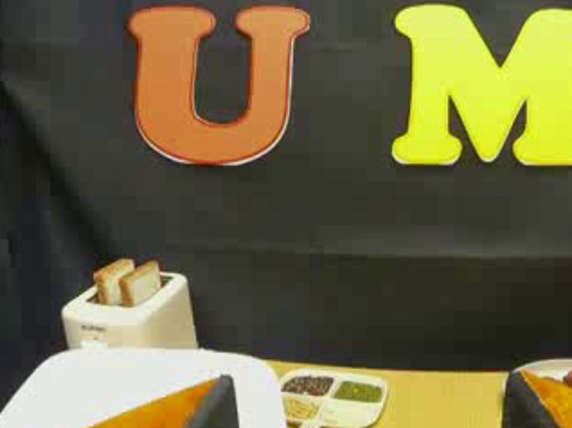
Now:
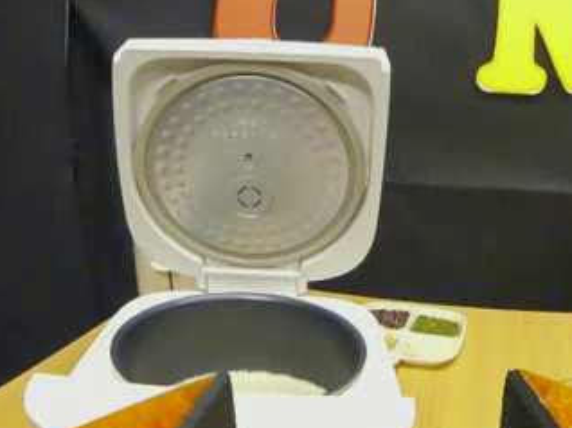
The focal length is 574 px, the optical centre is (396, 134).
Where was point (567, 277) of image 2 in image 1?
[485, 343]
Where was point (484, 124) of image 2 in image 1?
[401, 195]
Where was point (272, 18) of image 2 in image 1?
[191, 97]
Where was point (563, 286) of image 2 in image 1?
[481, 351]
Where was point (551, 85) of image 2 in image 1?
[466, 154]
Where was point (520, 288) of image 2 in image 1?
[440, 353]
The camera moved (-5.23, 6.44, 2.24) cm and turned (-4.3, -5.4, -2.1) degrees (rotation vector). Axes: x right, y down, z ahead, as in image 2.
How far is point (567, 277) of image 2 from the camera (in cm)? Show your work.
Same point in image 1: (485, 343)
Lens distortion: too large to triangulate
Depth: about 92.1 cm
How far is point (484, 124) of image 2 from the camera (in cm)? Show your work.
Same point in image 1: (401, 195)
Lens distortion: too large to triangulate
Depth: about 93.2 cm
